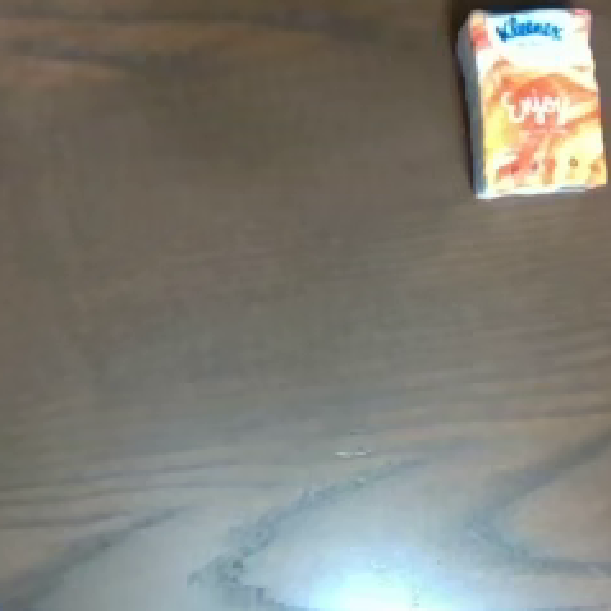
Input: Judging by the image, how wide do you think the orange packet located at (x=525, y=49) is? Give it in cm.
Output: 5.3 cm
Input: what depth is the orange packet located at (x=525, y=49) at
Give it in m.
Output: 0.335 m
